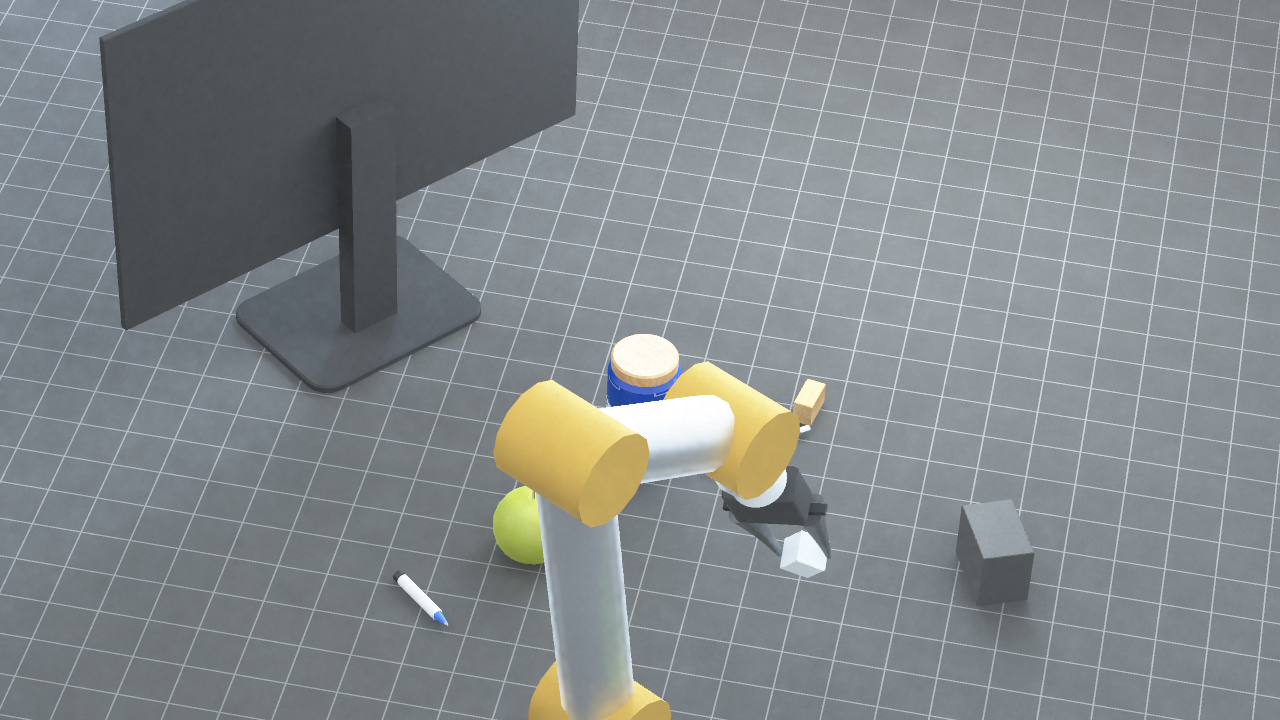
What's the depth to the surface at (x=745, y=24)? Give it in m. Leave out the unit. 4.22
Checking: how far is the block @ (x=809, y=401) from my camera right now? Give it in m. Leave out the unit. 3.69
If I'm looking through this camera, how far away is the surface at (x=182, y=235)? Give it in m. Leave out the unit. 3.55
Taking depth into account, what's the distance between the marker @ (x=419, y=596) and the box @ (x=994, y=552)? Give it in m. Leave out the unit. 0.56
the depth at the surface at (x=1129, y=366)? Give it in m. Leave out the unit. 3.79
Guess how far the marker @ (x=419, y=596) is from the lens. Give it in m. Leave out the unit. 3.48
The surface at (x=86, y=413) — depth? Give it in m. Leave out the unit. 3.68
